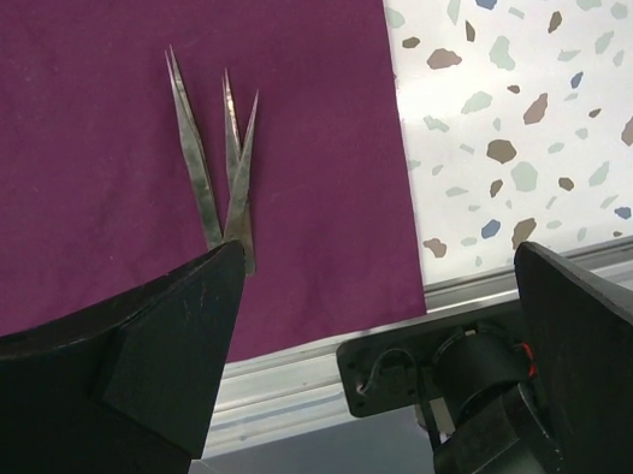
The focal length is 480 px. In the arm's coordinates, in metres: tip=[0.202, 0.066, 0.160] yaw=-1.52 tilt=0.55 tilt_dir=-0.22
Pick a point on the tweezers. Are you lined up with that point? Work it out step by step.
Tweezers: at (238, 156)
Spot straight below the gripper: (342, 144)
Offset right in the picture ≈ -0.060 m
Offset up in the picture ≈ -0.003 m
Picture right, in the arm's axes = (cos(yaw), sin(yaw)) = (cos(-1.52), sin(-1.52)) = (0.051, -0.999)
Picture up, in the arm's axes = (-sin(yaw), cos(yaw)) = (0.999, 0.051)
Move = offset right × picture right + offset up × picture up = -0.060 × (0.051, -0.999) + (-0.003) × (0.999, 0.051) = (-0.006, 0.060) m
Goal = tip + move = (0.202, 0.066) + (-0.006, 0.060) = (0.196, 0.126) m
Length of the move = √((-0.006)² + 0.060²) = 0.060 m
Lined up (within 0.02 m)? 0.060 ≥ 0.02, so no
